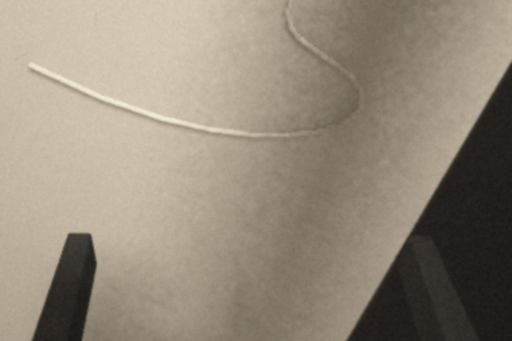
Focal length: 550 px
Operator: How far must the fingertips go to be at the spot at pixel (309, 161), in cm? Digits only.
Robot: 24.0
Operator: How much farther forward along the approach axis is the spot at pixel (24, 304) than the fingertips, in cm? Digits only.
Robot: 17.4
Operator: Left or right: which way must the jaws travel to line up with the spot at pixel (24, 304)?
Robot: left
